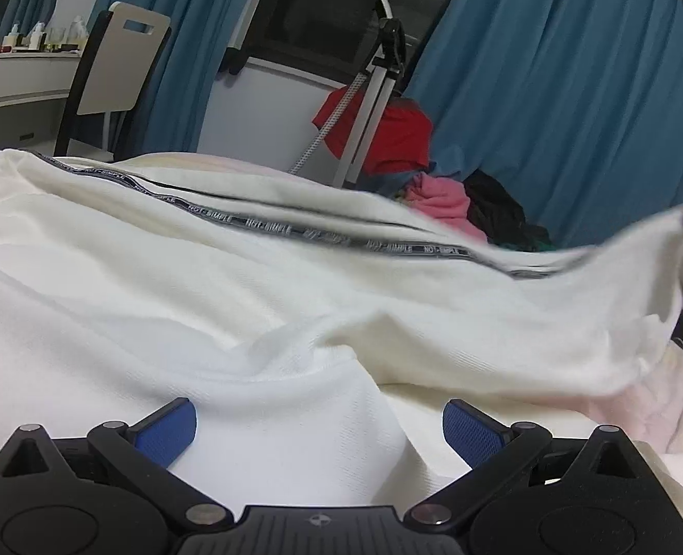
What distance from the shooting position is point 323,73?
1653mm

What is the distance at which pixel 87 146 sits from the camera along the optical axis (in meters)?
1.247

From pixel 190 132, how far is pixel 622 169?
7.165ft

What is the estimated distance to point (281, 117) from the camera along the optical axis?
1.710 metres

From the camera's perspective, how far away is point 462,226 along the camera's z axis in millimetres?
1361

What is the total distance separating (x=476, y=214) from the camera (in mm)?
1414

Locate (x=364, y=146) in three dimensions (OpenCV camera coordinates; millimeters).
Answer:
(85, -455, 1285)

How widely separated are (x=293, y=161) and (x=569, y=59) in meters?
1.446

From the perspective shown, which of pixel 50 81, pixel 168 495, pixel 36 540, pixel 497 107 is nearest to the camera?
pixel 36 540

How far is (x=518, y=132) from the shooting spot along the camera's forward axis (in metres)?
1.567

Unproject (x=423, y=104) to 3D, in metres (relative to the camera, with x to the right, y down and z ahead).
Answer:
(0.356, -0.745, 1.518)

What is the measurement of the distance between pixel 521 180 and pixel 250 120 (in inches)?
51.80

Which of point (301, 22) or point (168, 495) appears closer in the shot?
point (168, 495)

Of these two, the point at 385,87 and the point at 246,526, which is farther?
the point at 385,87

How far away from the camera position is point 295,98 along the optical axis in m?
1.673

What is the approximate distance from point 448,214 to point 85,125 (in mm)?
1737

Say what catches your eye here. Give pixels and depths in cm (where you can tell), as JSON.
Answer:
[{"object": "tripod", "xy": [369, 95], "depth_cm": 103.6}, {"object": "white garment", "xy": [121, 286]}, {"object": "chair", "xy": [121, 69], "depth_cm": 100.1}]

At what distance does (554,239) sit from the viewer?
1.760m
